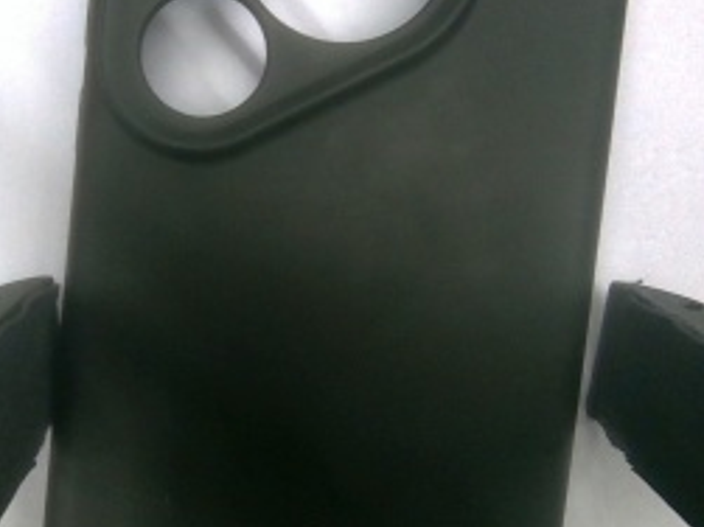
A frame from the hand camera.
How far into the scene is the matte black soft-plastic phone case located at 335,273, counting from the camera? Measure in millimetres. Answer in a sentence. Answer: The estimated depth of the matte black soft-plastic phone case located at 335,273 from the camera is 80 mm.
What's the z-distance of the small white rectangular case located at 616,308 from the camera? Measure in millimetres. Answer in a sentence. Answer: I'd need a view that shows the small white rectangular case, and this one doesn't.
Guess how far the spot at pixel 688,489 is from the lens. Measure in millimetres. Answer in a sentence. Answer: The camera sees the spot at pixel 688,489 at a depth of 77 mm.
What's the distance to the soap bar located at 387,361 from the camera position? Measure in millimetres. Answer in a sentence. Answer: This photo doesn't show any soap bar.
